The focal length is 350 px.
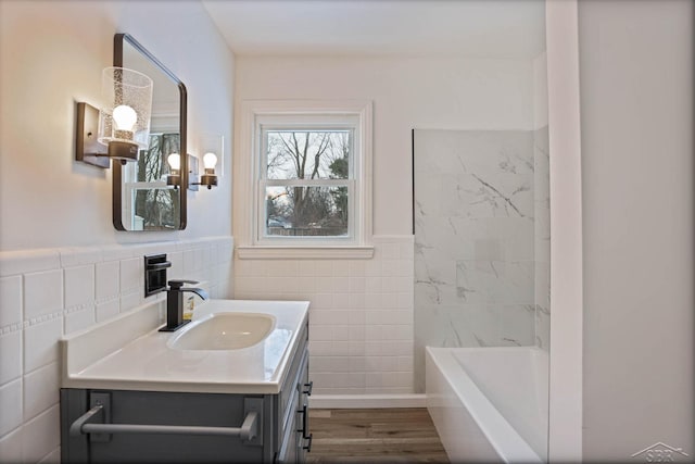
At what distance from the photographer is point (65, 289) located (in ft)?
2.95

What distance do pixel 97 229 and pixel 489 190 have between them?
2166 mm

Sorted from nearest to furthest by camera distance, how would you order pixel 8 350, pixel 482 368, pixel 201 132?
pixel 8 350
pixel 201 132
pixel 482 368

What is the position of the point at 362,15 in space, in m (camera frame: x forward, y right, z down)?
(1.97, 0.08, -1.20)

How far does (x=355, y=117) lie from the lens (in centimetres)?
243

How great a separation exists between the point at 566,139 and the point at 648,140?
155 mm

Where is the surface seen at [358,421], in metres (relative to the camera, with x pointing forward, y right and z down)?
(2.20, 0.07, 1.18)

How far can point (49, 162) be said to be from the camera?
0.87 metres

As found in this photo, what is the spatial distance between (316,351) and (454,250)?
1.15 metres

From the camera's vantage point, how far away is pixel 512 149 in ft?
7.80

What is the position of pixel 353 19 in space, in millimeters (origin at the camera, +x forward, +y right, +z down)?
(1990, 34, -1199)

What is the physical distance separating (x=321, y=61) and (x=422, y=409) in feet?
7.95

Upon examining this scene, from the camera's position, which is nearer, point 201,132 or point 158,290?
point 158,290

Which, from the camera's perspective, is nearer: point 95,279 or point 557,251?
point 557,251

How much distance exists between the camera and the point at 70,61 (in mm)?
936

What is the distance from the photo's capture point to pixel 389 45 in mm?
2254

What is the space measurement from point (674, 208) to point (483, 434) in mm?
1164

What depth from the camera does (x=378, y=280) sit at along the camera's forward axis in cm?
238

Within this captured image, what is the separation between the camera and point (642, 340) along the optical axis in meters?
0.74

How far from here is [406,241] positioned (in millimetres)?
2377

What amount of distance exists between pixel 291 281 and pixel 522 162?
1.75 m

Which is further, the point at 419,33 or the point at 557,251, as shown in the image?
the point at 419,33

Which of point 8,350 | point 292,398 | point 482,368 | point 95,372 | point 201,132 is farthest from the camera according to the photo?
point 482,368
